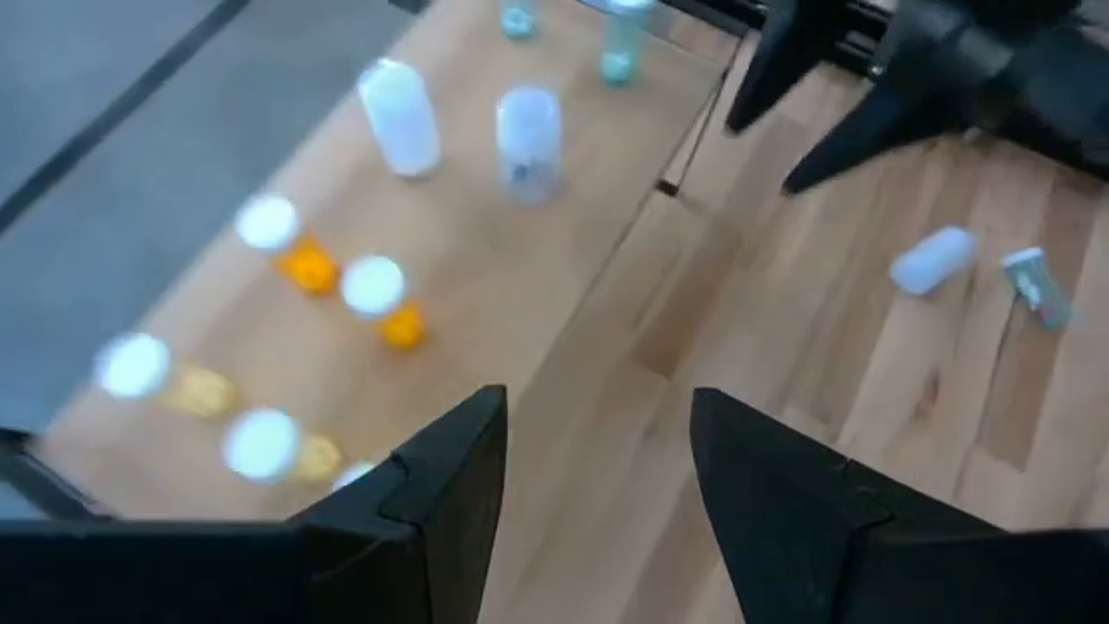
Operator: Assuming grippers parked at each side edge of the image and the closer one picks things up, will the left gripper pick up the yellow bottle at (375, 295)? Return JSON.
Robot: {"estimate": "yes"}
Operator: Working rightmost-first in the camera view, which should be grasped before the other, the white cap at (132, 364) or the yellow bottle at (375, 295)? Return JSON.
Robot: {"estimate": "the yellow bottle"}
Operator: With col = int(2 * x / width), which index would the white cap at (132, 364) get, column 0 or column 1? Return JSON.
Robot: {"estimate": "column 0"}
